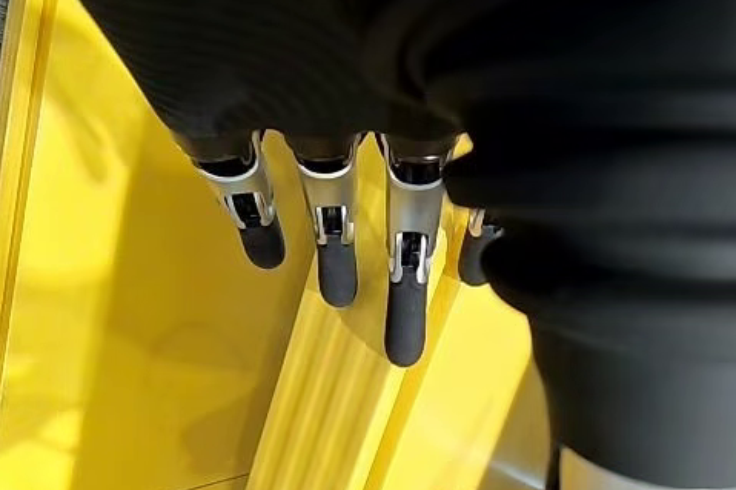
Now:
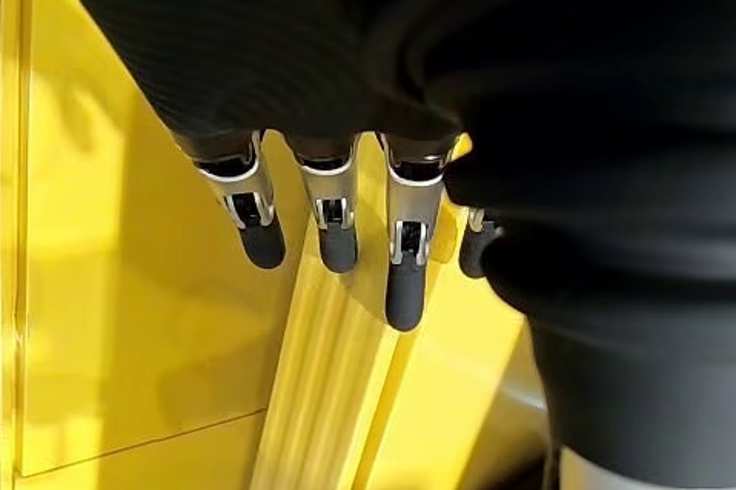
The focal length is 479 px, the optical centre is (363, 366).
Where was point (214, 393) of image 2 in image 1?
[191, 456]
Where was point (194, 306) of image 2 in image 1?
[178, 368]
